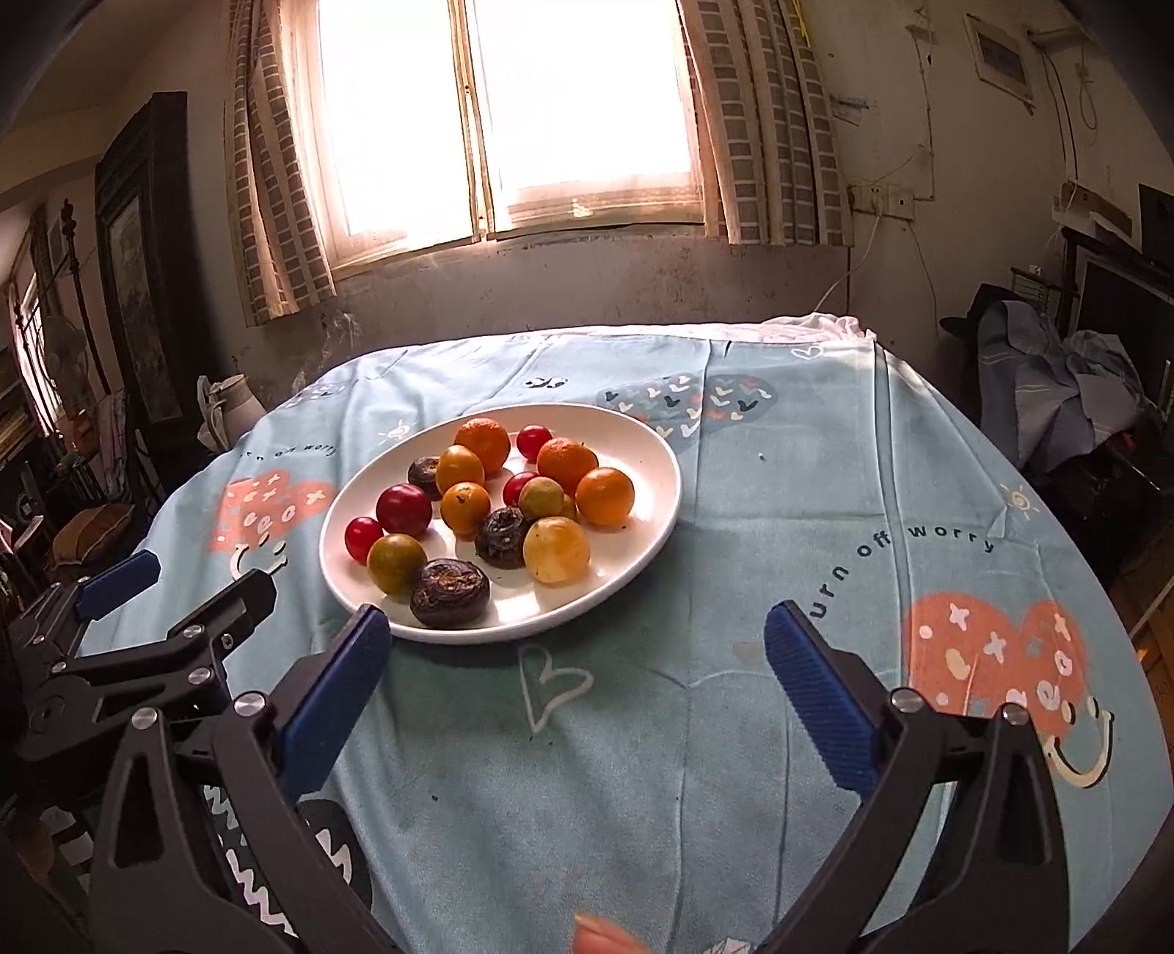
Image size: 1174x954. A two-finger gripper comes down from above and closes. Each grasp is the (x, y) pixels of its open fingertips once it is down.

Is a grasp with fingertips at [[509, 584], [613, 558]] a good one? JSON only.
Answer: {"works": true}

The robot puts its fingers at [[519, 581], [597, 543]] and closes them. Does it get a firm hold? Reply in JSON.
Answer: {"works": true}

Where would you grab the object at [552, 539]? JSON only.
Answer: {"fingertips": [[499, 575], [622, 551]]}

